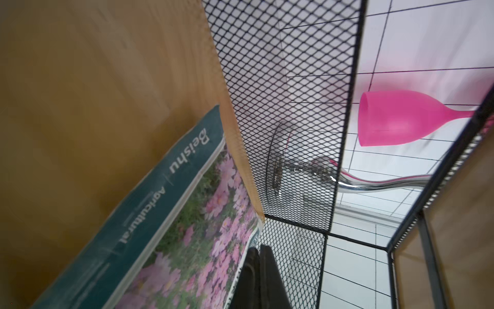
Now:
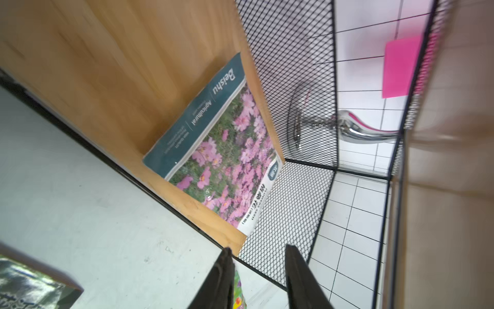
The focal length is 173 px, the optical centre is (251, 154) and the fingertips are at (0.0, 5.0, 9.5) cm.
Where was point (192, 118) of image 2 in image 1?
[121, 233]
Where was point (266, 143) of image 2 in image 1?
[247, 215]
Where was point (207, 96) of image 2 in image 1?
[157, 182]
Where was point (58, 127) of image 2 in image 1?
out of view
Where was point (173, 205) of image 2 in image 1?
out of view
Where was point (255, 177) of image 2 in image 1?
[230, 265]
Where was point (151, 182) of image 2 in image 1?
out of view
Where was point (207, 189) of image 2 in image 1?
out of view
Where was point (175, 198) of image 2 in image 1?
out of view
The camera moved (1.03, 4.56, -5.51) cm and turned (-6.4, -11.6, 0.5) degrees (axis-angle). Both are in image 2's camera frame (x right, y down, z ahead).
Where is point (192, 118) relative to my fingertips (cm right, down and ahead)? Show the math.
Match in image 1: (121, 233)
Lens distortion: small
With the camera's turn undone = (121, 233) rotated by (6.4, 11.6, -0.5) degrees = (173, 204)
Disparity in y = 204 − 118 = 86 px
Pixels from centre = 204 − 154 = 50 px
Depth = (focal length × move down − pixels from centre × move ahead) ÷ disparity = (173 × 4.56 − 50 × (-5.51)) ÷ 86 = (788.88 − (-275.5)) ÷ 86 = 1064.38 ÷ 86 = 12.4 cm
Right of the camera ≈ -4.2 cm
Down from the camera ≈ -2.3 cm
Offset = (right, down, depth) − fingertips = (-4.2, -2.3, 12.4) − (0.0, 5.0, 9.5) = (-4.2, -7.3, 2.9) cm
Between the fingers? no
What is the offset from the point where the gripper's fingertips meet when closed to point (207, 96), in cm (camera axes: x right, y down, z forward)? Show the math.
Match in image 1: (157, 182)
Lens distortion: small, but non-square pixels can throw off triangulation
Depth ≈ 13.7 cm
Right of the camera ≈ -3.5 cm
Down from the camera ≈ -4.3 cm
Offset = (right, down, depth) − fingertips = (-3.5, -4.3, 13.7) − (0.0, 5.0, 9.5) = (-3.5, -9.3, 4.2) cm
Between the fingers? no
